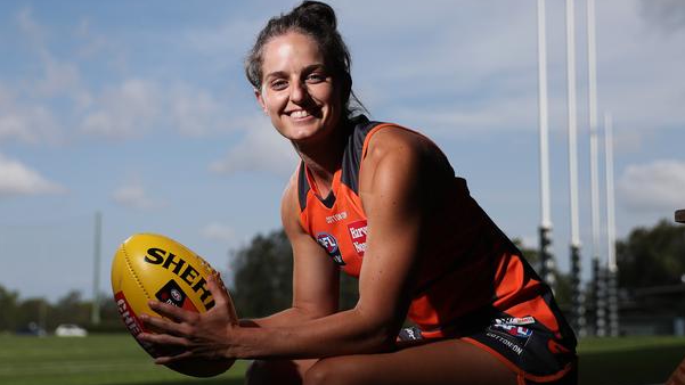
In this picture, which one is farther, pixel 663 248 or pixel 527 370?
pixel 663 248

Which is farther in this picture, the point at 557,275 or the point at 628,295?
the point at 557,275

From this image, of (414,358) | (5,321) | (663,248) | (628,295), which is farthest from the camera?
(5,321)

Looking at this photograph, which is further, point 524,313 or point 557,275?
point 557,275

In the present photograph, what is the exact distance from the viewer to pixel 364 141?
6.52 ft

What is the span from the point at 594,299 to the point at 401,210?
84.7 ft

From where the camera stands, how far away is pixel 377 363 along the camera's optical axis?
180 cm

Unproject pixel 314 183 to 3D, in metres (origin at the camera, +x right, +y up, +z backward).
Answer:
(-0.07, 0.02, -2.18)

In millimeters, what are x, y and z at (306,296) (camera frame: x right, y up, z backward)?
(-91, -259, -2365)

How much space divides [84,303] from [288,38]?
244 feet

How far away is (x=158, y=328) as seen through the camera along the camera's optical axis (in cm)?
197

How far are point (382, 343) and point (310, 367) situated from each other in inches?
8.2

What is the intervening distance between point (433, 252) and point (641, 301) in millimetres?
48676

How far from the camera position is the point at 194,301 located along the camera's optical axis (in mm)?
2115

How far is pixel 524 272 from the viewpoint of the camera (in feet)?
6.79

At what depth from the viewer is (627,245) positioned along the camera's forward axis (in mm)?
56480

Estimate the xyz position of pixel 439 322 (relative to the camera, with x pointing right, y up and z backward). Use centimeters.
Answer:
(21, -28, -207)

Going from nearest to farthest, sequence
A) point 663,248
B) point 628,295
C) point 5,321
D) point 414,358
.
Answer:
1. point 414,358
2. point 628,295
3. point 663,248
4. point 5,321

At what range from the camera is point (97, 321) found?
49757 mm

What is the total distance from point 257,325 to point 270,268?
49.3 meters

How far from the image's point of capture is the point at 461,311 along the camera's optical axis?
2.04 meters

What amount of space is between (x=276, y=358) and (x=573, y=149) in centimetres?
2248

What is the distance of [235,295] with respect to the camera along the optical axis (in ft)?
162
